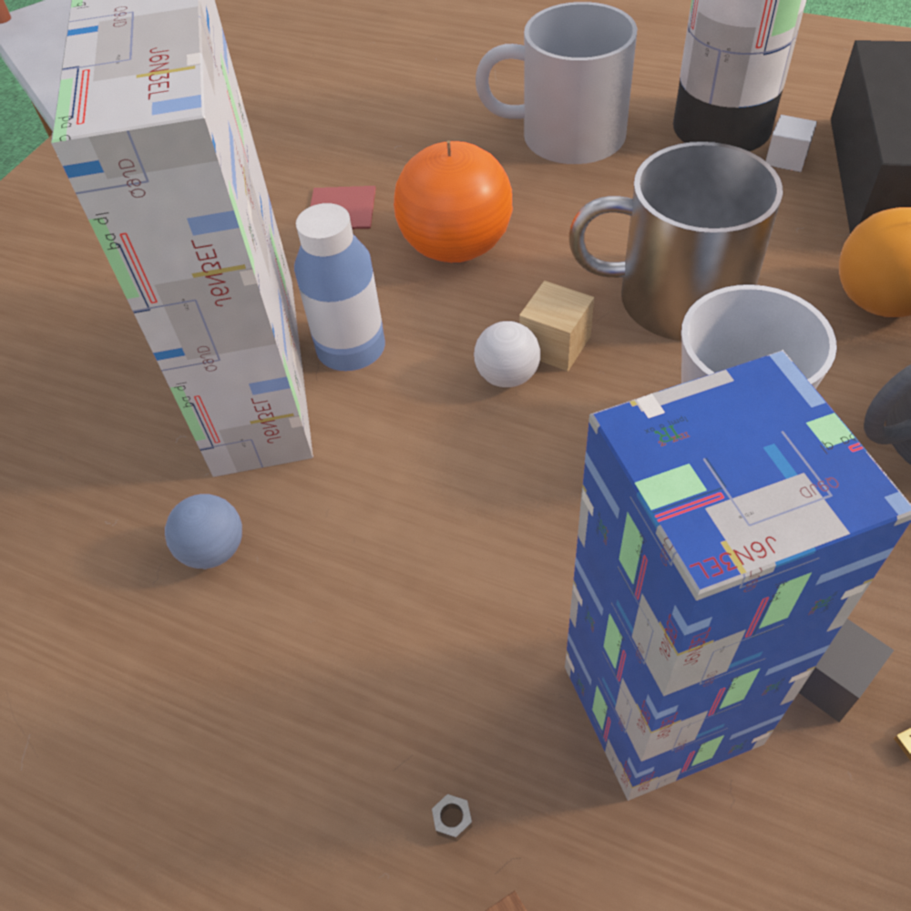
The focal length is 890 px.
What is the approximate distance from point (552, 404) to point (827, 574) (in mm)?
287

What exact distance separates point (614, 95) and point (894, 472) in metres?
0.333

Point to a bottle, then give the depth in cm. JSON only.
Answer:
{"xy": [338, 290], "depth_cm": 51.0}

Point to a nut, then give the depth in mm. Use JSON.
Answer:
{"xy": [446, 805], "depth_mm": 396}

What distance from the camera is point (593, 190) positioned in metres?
0.658

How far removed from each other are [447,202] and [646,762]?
0.360 metres

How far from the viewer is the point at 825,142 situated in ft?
2.216

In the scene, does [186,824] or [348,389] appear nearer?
[186,824]

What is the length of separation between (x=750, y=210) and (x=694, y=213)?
3.9cm

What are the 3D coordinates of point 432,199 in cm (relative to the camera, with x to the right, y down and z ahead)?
(-1.5, -16.3, 56.4)

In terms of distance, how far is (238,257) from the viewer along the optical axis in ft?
1.312

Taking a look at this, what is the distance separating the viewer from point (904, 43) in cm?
63.4

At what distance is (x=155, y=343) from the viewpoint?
1.413 ft

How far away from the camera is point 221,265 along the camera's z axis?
1.318ft

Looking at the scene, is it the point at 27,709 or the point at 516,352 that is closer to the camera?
the point at 27,709

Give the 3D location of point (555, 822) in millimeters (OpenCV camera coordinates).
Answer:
(44, 164, 395)

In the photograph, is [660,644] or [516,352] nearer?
[660,644]

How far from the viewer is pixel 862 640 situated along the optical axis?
0.405 meters

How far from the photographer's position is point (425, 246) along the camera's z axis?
58.7 cm
